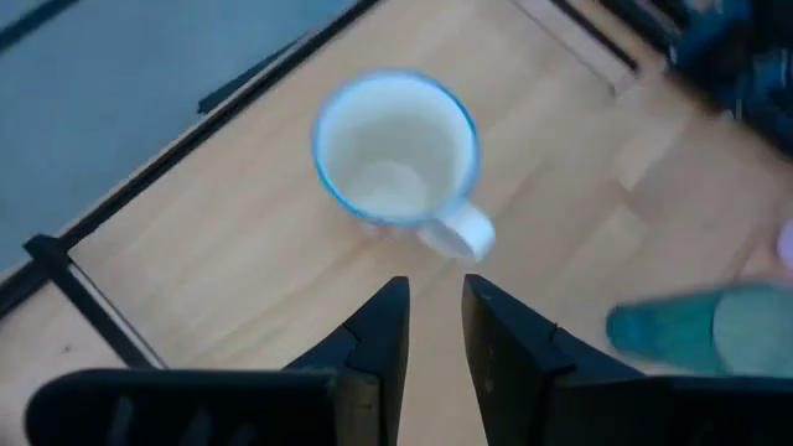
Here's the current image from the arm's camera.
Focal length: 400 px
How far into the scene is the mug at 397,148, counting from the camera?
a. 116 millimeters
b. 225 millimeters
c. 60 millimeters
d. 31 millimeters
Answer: b.
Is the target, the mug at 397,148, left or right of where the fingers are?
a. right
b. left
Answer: b.
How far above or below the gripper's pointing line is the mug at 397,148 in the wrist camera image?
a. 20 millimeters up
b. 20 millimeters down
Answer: a.
